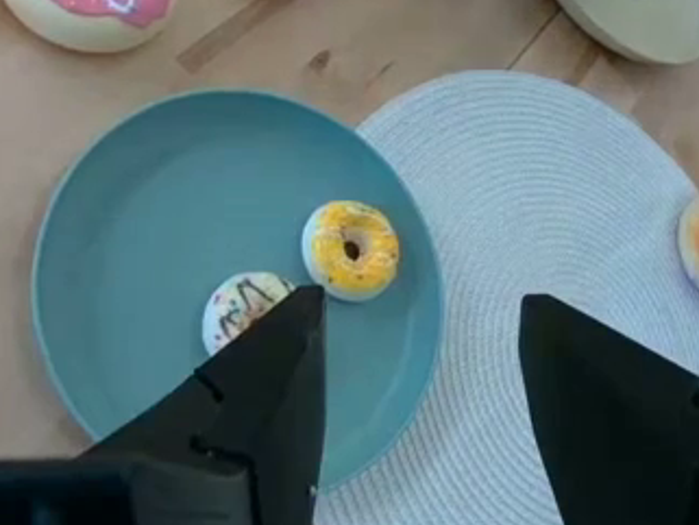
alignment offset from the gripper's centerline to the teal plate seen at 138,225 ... 11.3 cm to the left, 6.2 cm down
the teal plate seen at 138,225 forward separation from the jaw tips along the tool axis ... 19.1 cm
